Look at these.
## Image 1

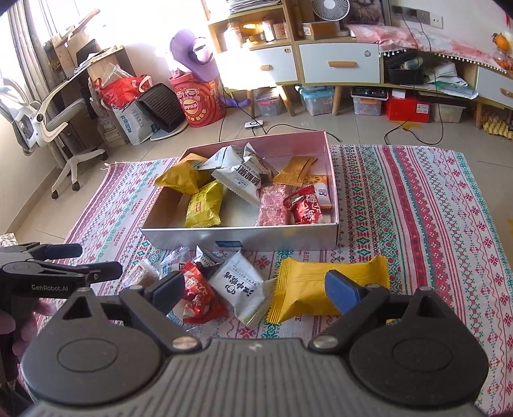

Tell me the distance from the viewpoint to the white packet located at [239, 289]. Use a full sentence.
In this image, the depth of the white packet located at [239, 289] is roughly 236mm.
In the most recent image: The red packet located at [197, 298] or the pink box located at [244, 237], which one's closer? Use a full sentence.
Of the pink box located at [244, 237] and the red packet located at [197, 298], nearest the camera position is the red packet.
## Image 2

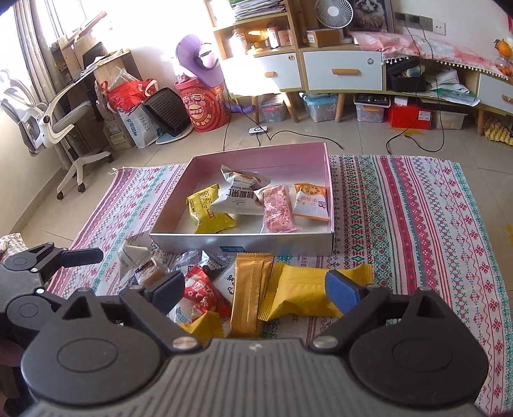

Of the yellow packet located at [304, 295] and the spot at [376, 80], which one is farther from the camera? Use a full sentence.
For the spot at [376, 80] versus the yellow packet located at [304, 295], the deeper object is the spot at [376, 80].
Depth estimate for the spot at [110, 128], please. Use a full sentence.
Measured from the camera, the spot at [110, 128] is 1496mm away.
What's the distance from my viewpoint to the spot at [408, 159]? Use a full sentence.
From where the picture was taken, the spot at [408, 159] is about 362mm away.
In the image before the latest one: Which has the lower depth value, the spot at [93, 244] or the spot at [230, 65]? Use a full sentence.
Of the two, the spot at [93, 244] and the spot at [230, 65], the one nearest the camera is the spot at [93, 244].
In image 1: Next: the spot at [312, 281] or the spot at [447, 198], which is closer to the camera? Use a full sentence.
When the spot at [312, 281] and the spot at [447, 198] are compared by distance to the camera, the closer is the spot at [312, 281].
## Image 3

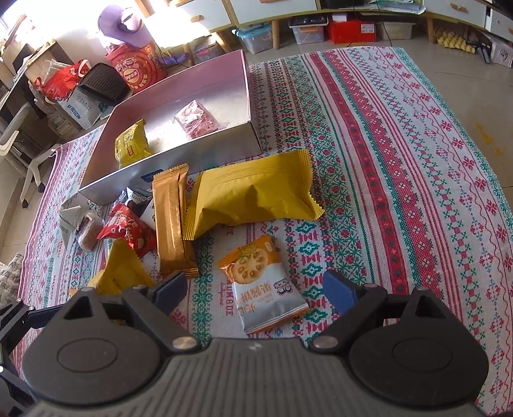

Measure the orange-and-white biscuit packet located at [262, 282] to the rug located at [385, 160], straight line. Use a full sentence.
The distance of the orange-and-white biscuit packet located at [262, 282] from the rug located at [385, 160] is about 162mm.
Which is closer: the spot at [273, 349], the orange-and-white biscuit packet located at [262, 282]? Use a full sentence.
The spot at [273, 349] and the orange-and-white biscuit packet located at [262, 282] differ in depth, and the closer of them is the spot at [273, 349].
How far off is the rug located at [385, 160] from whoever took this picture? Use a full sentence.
Seen from the camera, the rug located at [385, 160] lies at a depth of 202mm.
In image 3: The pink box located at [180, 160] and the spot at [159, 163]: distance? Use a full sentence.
The distance of the pink box located at [180, 160] from the spot at [159, 163] is about 24mm.
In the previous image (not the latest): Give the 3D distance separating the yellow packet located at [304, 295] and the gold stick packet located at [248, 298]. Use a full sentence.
A string stretched from the yellow packet located at [304, 295] to the gold stick packet located at [248, 298] would measure 61mm.
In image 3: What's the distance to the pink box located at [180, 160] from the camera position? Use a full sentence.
Along the camera's viewing axis, the pink box located at [180, 160] is 239mm out.
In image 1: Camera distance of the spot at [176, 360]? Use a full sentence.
From the lens, the spot at [176, 360] is about 48mm away.
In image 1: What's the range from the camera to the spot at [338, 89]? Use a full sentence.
The distance from the camera to the spot at [338, 89] is 984mm.
